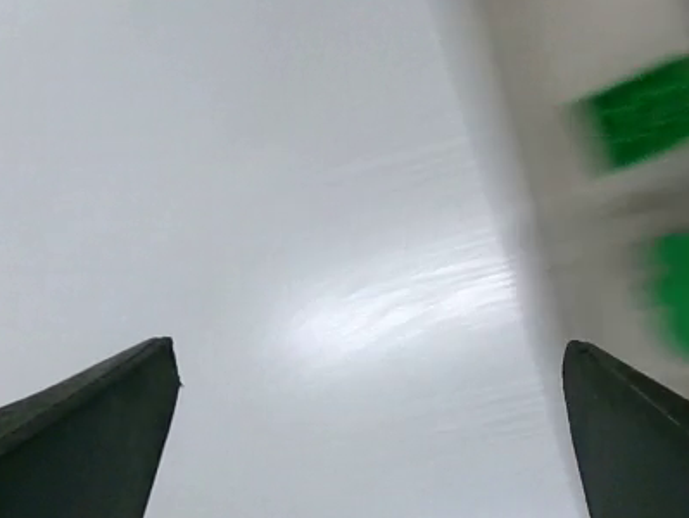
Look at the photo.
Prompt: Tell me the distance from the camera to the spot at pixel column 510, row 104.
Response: 11.4 in.

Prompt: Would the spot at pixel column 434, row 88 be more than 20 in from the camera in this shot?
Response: No.

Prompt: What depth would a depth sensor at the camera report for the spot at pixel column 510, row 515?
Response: 11.9 in.

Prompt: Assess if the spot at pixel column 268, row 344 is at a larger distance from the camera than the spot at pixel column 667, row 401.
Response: Yes.

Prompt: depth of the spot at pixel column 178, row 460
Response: 15.3 in.

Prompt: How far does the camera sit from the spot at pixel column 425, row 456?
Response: 12.6 in.

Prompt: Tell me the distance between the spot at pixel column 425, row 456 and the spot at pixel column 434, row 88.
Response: 6.7 in.

